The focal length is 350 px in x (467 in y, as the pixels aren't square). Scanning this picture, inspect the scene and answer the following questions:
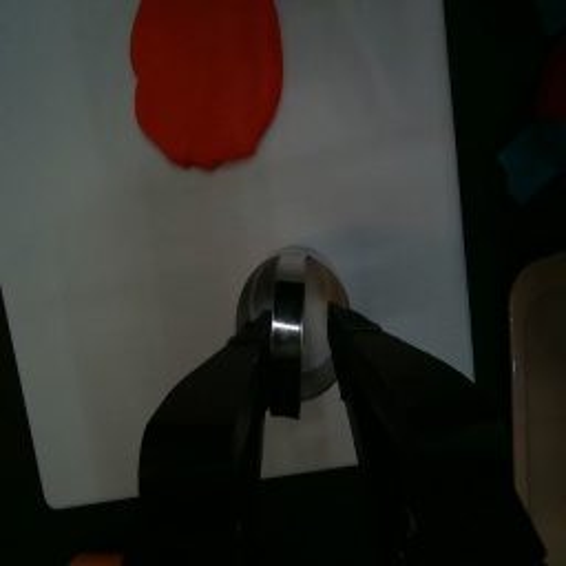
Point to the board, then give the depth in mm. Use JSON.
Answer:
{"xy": [89, 266], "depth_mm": 205}

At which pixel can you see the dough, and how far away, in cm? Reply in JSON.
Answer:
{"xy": [204, 85], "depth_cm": 18.3}

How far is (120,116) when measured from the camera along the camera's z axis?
0.194m

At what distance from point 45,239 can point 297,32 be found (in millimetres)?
172

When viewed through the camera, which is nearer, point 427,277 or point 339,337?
point 339,337

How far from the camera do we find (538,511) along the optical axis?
19.3cm

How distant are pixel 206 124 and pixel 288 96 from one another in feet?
0.149

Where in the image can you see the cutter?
(290, 306)

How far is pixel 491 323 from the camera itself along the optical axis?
188 mm

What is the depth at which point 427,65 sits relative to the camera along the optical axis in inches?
6.97

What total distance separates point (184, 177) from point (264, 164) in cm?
4.6

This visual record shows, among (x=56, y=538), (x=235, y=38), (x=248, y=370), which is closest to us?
(x=248, y=370)

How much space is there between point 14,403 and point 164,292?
11.8 cm

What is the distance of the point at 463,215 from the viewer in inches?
7.23

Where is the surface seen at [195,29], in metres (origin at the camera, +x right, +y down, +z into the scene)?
(-0.046, -0.100, 0.181)

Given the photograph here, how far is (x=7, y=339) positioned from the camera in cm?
21.6

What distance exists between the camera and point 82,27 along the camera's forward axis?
190 millimetres

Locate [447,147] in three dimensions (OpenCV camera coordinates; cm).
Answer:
(8.7, -5.4, 18.0)

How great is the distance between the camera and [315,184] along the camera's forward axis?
0.189 metres

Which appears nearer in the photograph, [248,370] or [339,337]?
[248,370]
